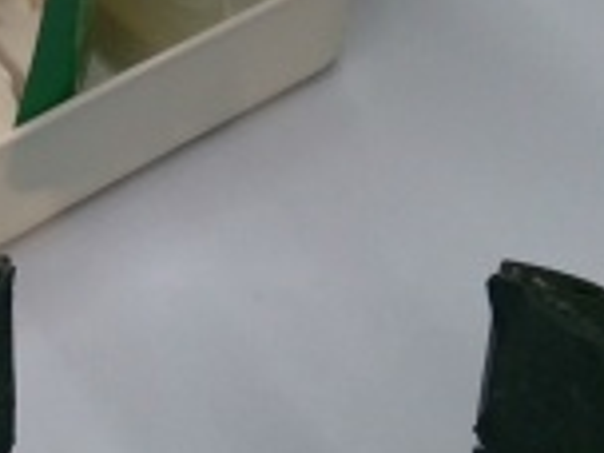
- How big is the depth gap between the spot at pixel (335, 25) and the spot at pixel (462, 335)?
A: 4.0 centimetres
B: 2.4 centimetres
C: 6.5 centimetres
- C
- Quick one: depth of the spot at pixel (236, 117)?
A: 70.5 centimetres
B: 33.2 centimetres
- B
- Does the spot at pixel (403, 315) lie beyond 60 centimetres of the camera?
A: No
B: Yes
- A
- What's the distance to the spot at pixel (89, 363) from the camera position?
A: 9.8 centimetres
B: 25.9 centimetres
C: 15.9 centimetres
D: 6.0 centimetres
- B
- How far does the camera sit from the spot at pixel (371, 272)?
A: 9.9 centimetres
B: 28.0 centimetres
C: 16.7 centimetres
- B
